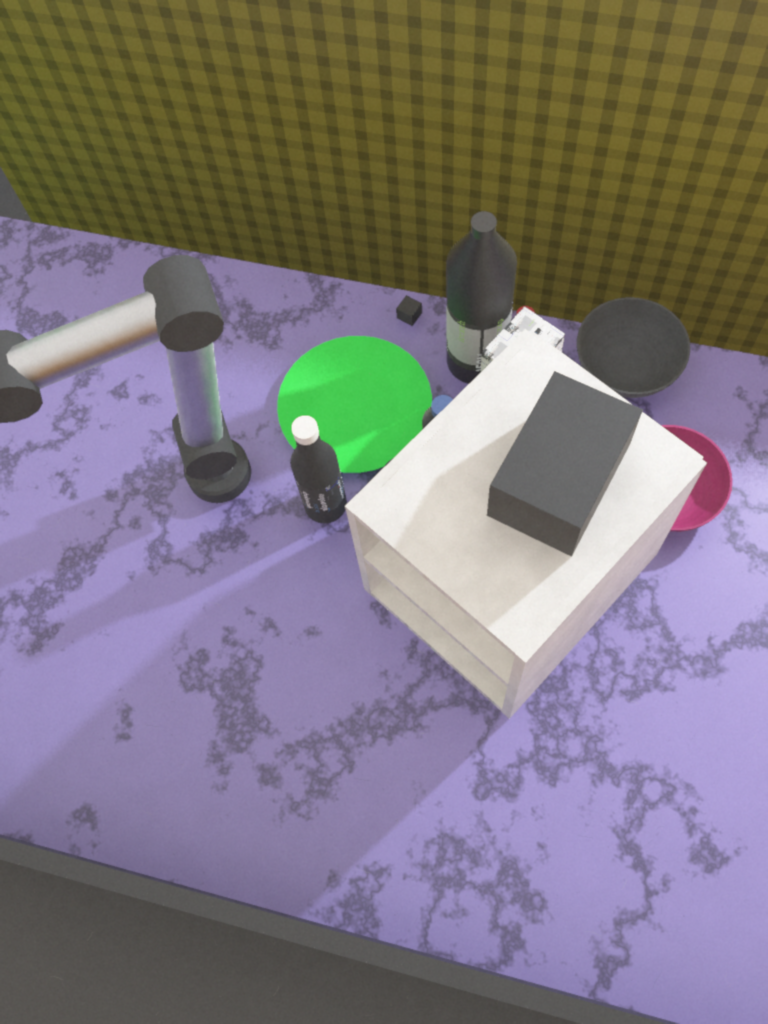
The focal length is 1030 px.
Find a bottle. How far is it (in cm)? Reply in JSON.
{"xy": [317, 473], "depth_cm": 128.0}
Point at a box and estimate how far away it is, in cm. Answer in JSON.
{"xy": [562, 462], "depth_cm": 103.3}
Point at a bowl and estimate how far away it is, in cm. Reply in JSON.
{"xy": [633, 346], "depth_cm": 149.4}
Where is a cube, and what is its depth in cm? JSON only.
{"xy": [409, 310], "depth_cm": 151.0}
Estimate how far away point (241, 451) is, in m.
1.43
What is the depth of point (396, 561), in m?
1.23
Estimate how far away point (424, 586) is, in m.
1.22
